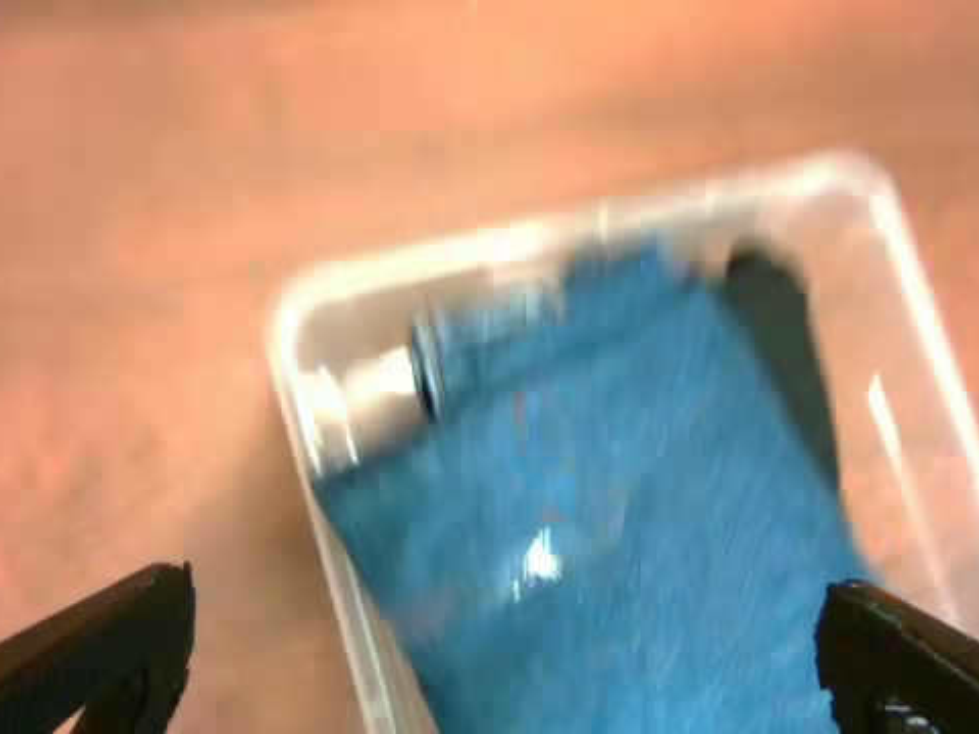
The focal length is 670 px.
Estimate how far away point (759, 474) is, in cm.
24.5
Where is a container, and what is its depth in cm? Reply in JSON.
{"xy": [816, 204], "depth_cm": 32.1}
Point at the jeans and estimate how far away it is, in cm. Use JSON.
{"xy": [598, 543], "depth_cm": 23.4}
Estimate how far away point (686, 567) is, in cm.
23.4
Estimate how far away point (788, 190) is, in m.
0.30
